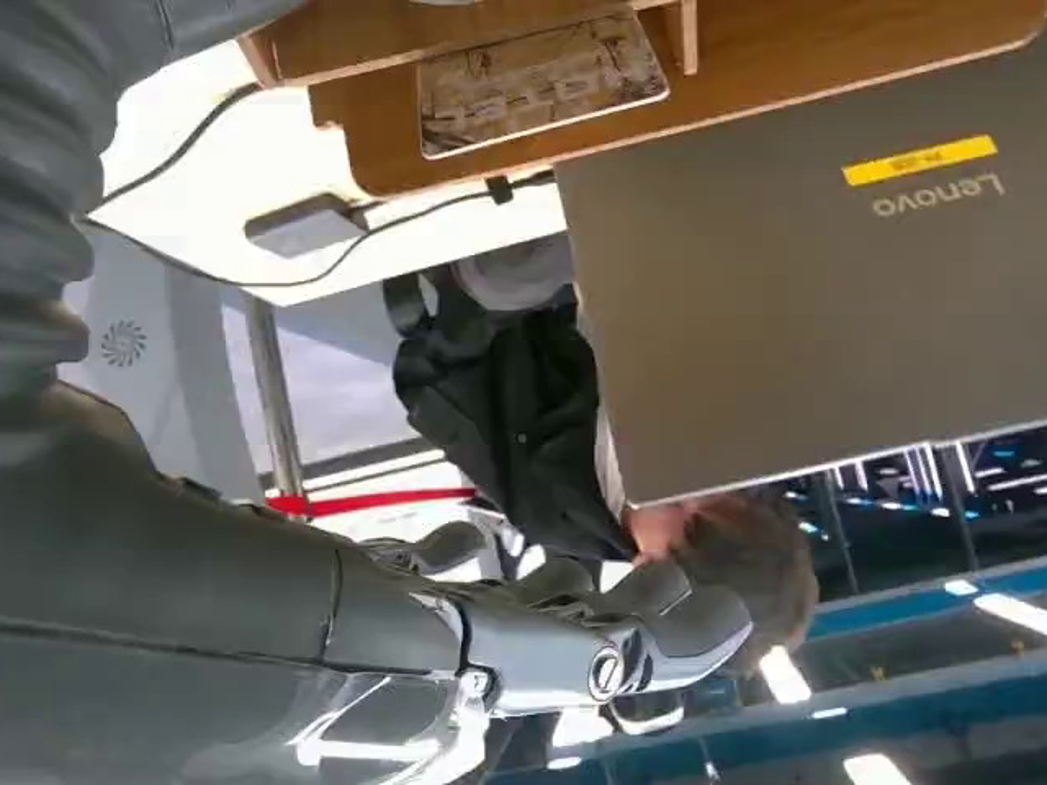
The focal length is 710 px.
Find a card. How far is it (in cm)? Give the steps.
Position in the image: (534, 79)
Edges: (415, 114), (652, 51)
Size in the image = √((652 - 415)² + (114 - 51)²) = 245 px
Actual size ≈ 5.5 cm
Depth = focal length × actual size / size in the image = 710 × 5.5 / 245 = 15.9 cm
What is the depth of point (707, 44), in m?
0.19
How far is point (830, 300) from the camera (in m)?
0.33
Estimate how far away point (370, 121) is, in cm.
19.8
